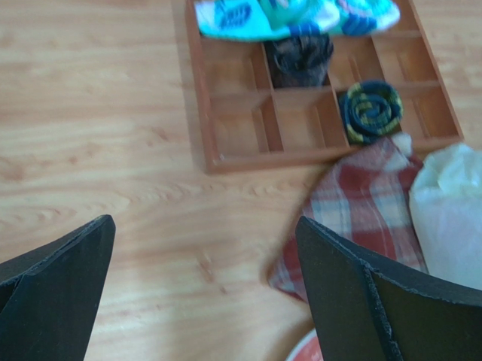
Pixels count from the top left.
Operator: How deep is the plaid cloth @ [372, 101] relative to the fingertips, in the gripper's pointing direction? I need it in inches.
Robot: 10.8 in
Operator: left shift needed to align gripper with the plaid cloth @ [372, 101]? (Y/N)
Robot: N
